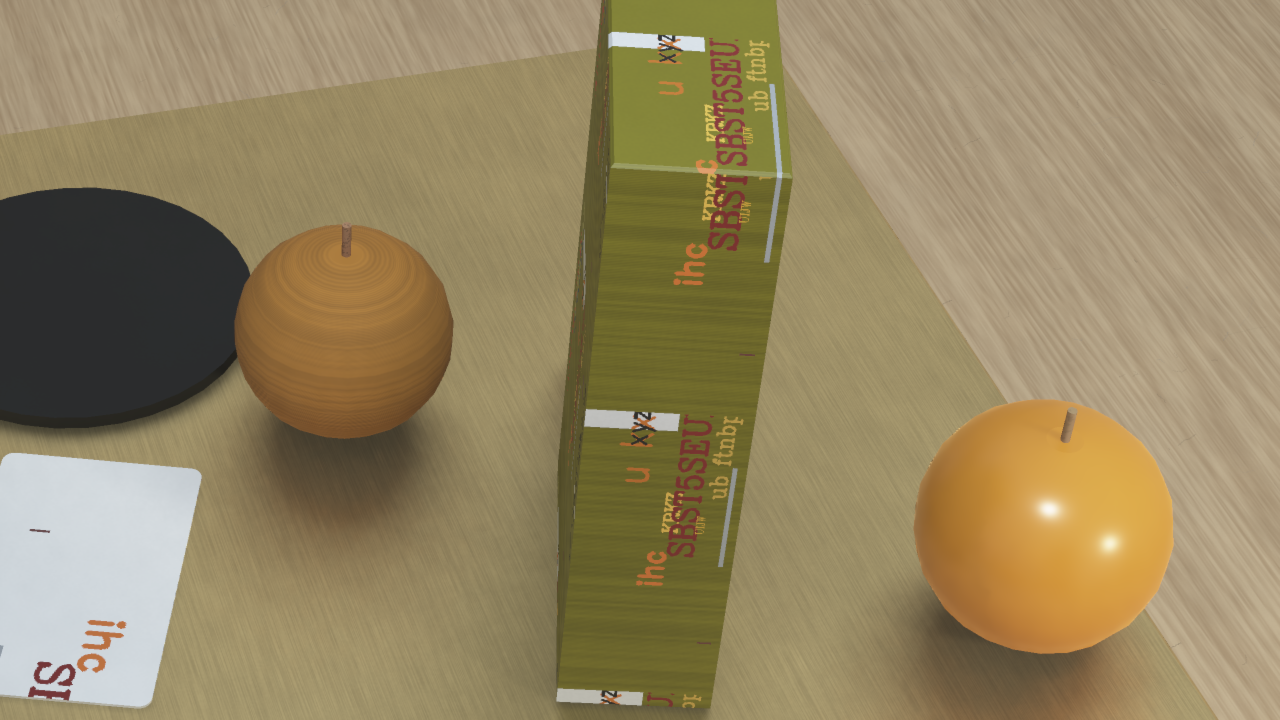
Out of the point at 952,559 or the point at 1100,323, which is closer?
the point at 952,559

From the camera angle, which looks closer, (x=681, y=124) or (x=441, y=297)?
(x=681, y=124)

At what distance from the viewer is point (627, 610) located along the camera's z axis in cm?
70.0

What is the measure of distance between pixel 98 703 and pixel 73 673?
0.01 metres

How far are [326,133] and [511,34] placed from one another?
1.12 meters

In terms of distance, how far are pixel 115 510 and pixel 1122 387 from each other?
1110mm

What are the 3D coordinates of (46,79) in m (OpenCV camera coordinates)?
(-0.400, -0.189, 1.917)

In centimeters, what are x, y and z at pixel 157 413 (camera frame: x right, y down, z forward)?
(-13.4, 1.5, 79.0)

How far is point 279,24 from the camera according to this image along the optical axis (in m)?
1.99

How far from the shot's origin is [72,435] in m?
0.78

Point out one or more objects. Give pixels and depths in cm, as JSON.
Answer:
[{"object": "box", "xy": [667, 342], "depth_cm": 64.2}]

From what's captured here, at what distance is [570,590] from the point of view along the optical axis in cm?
69.5

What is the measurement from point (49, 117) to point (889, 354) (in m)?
1.16

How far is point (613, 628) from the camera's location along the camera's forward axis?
705mm

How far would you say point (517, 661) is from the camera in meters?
0.73

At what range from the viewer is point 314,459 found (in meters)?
0.78

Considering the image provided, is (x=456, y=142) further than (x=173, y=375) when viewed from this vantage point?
Yes

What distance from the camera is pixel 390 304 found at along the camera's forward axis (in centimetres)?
75.6
